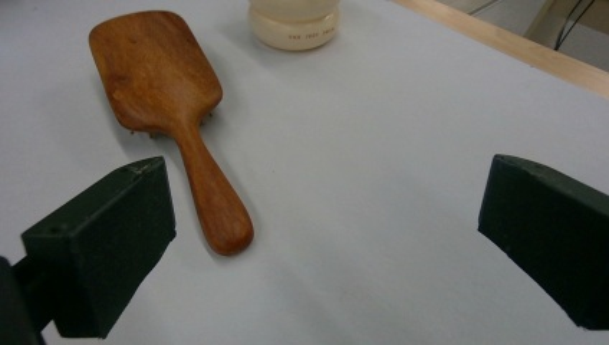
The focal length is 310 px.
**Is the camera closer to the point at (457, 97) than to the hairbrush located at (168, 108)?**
no

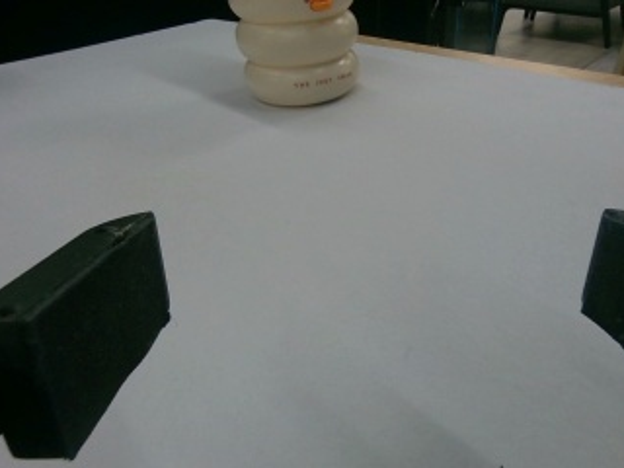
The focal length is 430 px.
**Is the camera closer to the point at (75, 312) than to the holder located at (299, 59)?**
yes

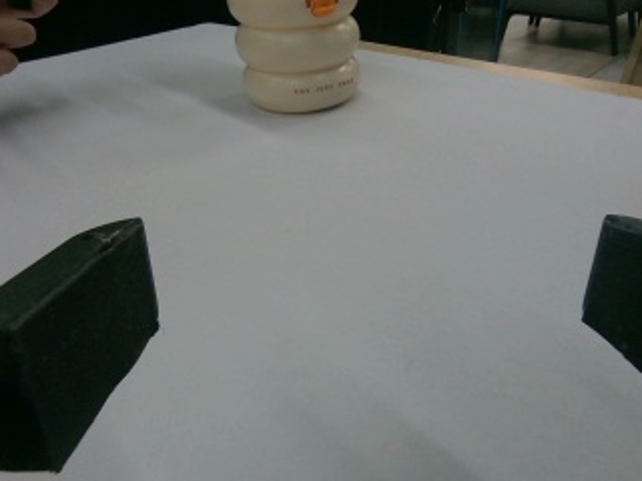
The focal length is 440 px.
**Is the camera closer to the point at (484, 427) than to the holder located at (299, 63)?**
yes

